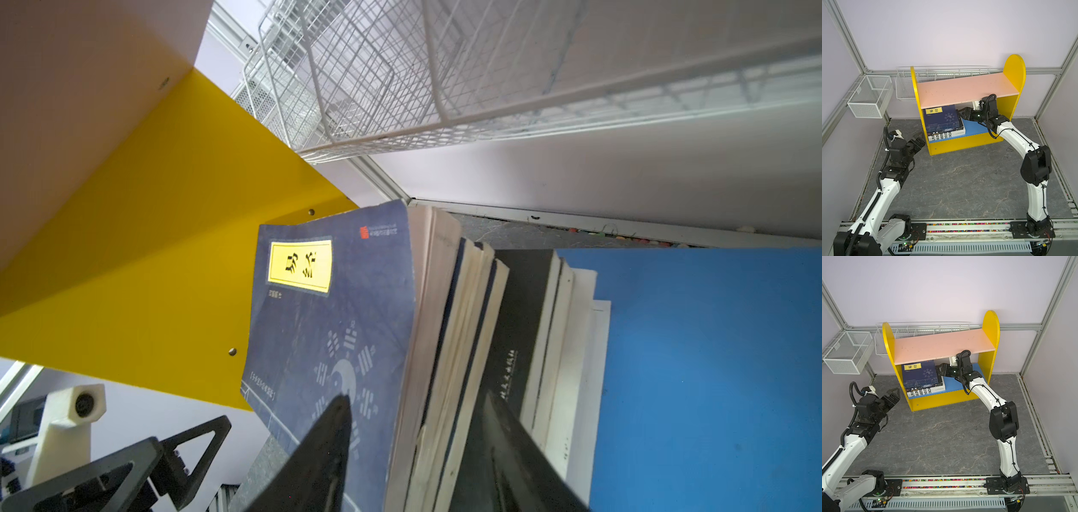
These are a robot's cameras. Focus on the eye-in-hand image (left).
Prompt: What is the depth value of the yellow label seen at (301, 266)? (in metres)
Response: 0.19 metres

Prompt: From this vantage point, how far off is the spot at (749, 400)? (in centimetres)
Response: 13 centimetres

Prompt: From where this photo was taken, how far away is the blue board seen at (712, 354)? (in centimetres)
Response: 15 centimetres

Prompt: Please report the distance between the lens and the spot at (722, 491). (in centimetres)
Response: 13 centimetres

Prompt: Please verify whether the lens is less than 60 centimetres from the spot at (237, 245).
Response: yes

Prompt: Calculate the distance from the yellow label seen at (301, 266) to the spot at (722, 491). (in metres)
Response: 0.24 metres

